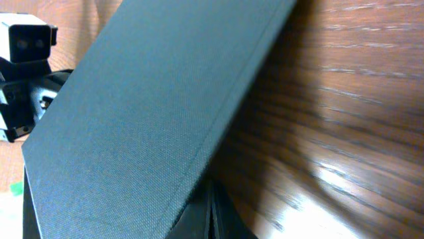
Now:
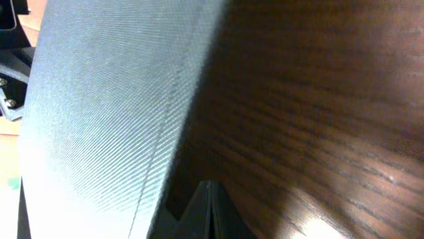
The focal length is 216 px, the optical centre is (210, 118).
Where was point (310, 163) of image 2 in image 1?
[290, 136]
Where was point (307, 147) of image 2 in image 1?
[287, 121]
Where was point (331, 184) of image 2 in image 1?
[309, 153]
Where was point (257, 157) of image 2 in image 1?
[244, 136]
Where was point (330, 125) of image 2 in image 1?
[306, 99]
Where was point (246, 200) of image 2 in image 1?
[236, 176]
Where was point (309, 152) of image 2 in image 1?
[288, 126]
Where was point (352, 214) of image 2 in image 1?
[327, 178]
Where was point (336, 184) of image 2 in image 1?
[313, 152]
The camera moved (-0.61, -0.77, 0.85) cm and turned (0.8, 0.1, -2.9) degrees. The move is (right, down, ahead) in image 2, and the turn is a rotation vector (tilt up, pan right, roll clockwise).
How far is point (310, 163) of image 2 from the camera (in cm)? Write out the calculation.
In image 1: (290, 136)
Lens distortion: small
Corrected for the turn = (290, 136) rotated by (-0.8, -0.1, 2.9) degrees = (289, 143)
Disparity in x = 289 - 310 = -21 px
Pixels from centre = 289 - 210 = 79 px
Depth = (focal length * move right - pixels from centre * move ahead) / disparity = (216 * (-0.61) - 79 * 0.85) / (-21) = (-131.76 - 67.15) / (-21) = -198.91 / (-21) = 9.5 cm
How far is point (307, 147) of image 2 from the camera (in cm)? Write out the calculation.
In image 1: (287, 121)
Lens distortion: small
Corrected for the turn = (287, 121) rotated by (-0.8, -0.1, 2.9) degrees = (286, 128)
Disparity in x = 286 - 307 = -21 px
Pixels from centre = 286 - 210 = 76 px
Depth = (focal length * move right - pixels from centre * move ahead) / disparity = (216 * (-0.61) - 76 * 0.85) / (-21) = (-131.76 - 64.6) / (-21) = -196.36 / (-21) = 9.4 cm
